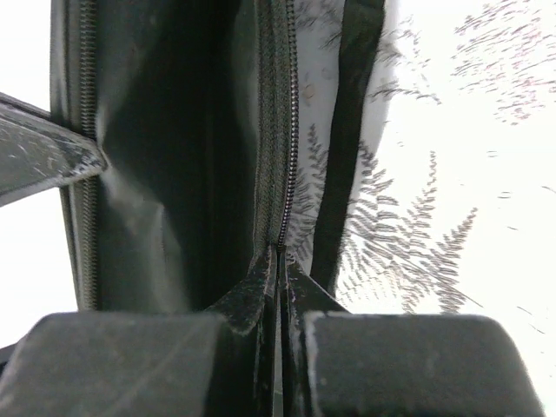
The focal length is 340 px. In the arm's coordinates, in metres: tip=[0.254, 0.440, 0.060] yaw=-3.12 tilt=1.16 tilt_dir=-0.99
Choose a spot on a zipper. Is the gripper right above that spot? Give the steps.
Zipper: at (294, 86)
Going straight down, the gripper lands at: (344, 250)
Error right in the image ≈ 0.019 m, after correcting for the viewing angle (in raw pixels, the point is left of the landing spot)
Error up in the image ≈ 0.068 m
Image right, in the arm's axes = (cos(yaw), sin(yaw)) = (cos(-3.12), sin(-3.12)) = (-1.000, -0.022)
Image up, in the arm's axes = (-sin(yaw), cos(yaw)) = (0.022, -1.000)
Move = error right * image right + error up * image up = 0.019 * (-1.000, -0.022) + 0.068 * (0.022, -1.000) = (-0.018, -0.068) m
Target = tip + move = (0.254, 0.440) + (-0.018, -0.068) = (0.236, 0.372) m
Distance to move = sqrt((-0.018)^2 + (-0.068)^2) = 0.070 m
Lined up (within 0.02 m)? 0.070 >= 0.02, so no
